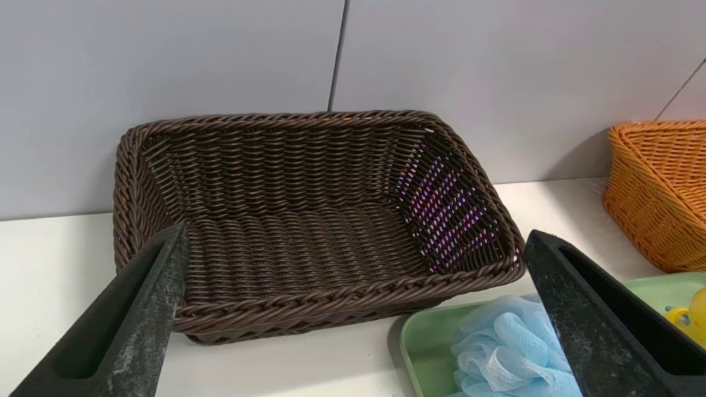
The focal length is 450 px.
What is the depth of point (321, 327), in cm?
38.8
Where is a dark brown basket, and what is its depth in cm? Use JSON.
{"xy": [341, 211], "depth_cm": 46.9}
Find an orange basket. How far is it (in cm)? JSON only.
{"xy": [662, 151], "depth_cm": 54.7}
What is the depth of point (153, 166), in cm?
37.8
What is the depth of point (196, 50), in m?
0.342
